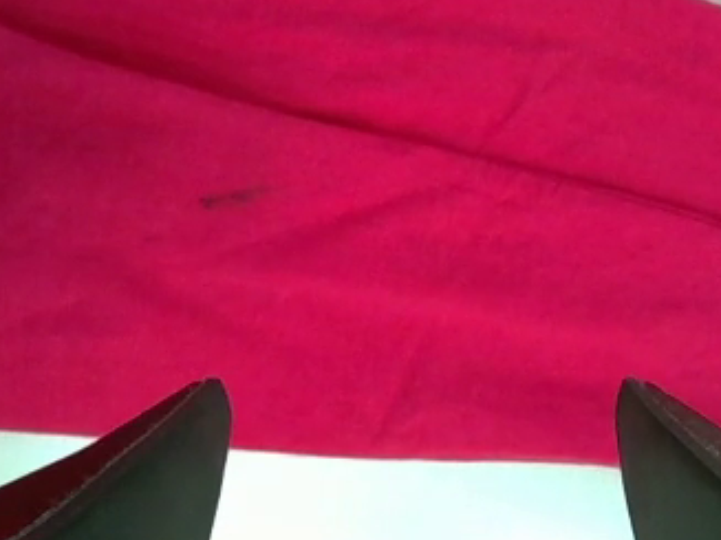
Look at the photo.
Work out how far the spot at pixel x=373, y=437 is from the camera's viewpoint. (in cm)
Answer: About 30.9 centimeters.
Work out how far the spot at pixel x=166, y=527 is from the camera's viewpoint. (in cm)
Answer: About 11.9 centimeters.
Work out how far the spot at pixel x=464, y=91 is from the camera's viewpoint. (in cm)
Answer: About 27.7 centimeters.
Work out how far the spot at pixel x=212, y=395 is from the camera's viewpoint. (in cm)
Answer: About 14.7 centimeters.
